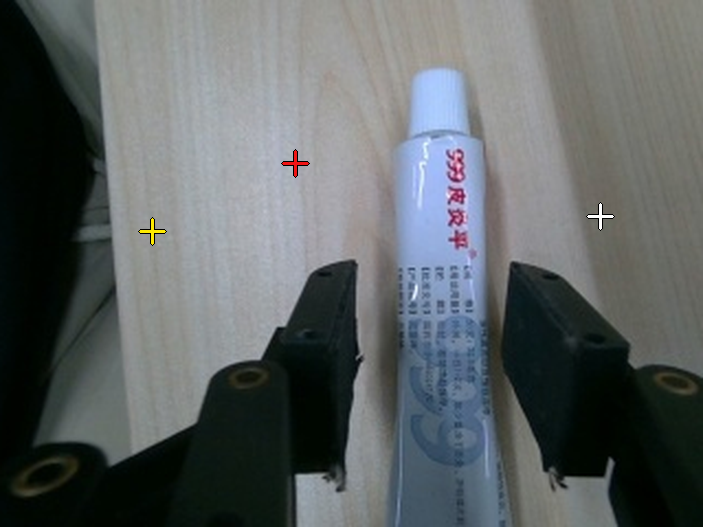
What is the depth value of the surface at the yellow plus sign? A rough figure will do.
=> about 14 centimetres
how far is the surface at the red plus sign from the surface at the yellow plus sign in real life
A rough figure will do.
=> about 4 centimetres
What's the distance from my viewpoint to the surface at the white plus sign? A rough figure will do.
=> about 12 centimetres
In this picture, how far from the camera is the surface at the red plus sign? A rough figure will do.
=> about 13 centimetres
